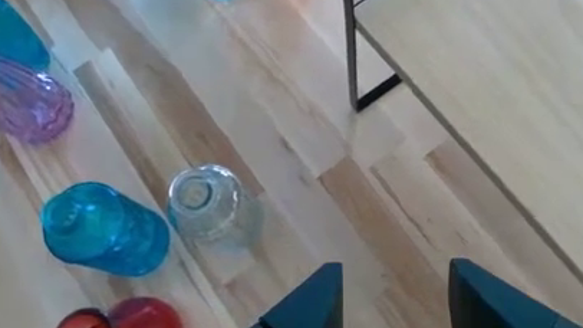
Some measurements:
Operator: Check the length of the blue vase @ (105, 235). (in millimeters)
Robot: About 108 mm
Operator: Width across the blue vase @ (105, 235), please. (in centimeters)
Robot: About 6.2 cm
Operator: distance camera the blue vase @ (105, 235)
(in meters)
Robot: About 0.340 m
